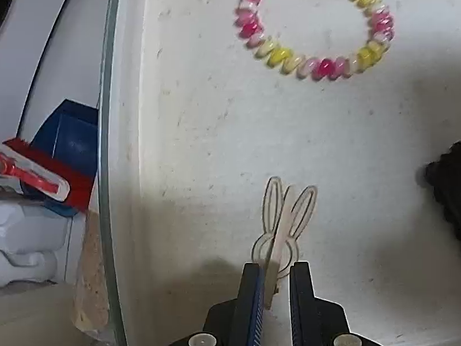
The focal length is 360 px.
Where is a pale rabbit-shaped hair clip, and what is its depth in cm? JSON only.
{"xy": [285, 216], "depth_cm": 15.3}
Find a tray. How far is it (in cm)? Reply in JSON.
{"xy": [199, 123], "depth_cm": 15.8}
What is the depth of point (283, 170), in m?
0.155
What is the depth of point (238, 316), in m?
0.091
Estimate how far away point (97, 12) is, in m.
0.782
